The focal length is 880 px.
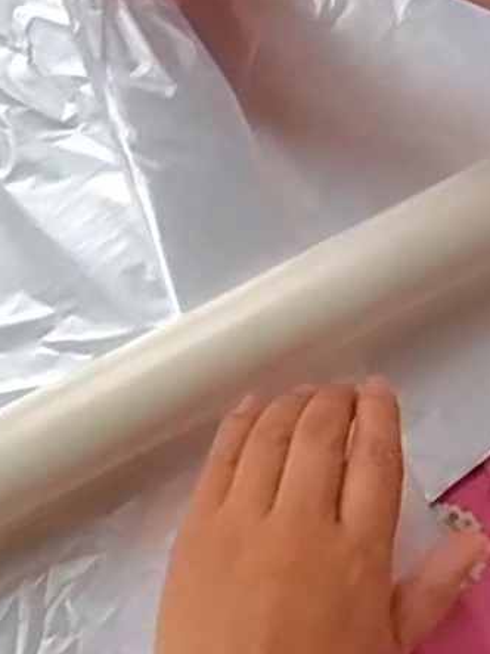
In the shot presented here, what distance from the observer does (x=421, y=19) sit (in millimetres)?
398

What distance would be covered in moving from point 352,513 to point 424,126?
195 millimetres

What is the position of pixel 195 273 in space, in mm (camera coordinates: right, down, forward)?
(-21, -22, 362)

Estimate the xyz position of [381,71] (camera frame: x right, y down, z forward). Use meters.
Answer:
(0.058, -0.112, 0.398)

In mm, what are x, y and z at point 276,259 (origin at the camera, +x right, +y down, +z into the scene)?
(12, -28, 371)

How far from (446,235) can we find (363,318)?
42 mm

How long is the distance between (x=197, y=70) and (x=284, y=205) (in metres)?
0.067

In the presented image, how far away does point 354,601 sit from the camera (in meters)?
0.264

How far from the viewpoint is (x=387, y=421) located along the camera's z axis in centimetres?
29.6

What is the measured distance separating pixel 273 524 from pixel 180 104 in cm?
18.0

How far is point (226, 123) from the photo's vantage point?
37.1 centimetres

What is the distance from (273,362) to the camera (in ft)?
1.069

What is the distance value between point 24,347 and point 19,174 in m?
0.075

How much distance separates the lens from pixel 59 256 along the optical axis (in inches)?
14.34

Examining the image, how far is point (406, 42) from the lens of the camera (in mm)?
400

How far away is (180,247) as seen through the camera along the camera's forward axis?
0.361 m

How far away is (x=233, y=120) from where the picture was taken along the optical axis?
373 millimetres
